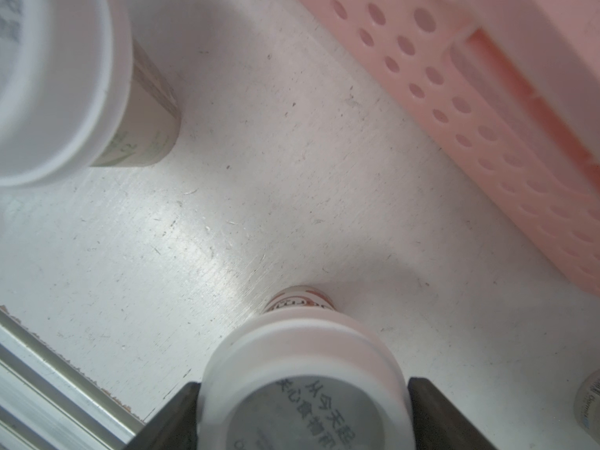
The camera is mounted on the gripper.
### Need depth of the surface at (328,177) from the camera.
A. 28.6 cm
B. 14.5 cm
B

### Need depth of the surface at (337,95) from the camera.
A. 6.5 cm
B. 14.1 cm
B

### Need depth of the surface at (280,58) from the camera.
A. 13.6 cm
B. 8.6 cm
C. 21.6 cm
A

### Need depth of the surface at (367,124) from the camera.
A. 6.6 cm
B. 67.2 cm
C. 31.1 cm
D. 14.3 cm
D

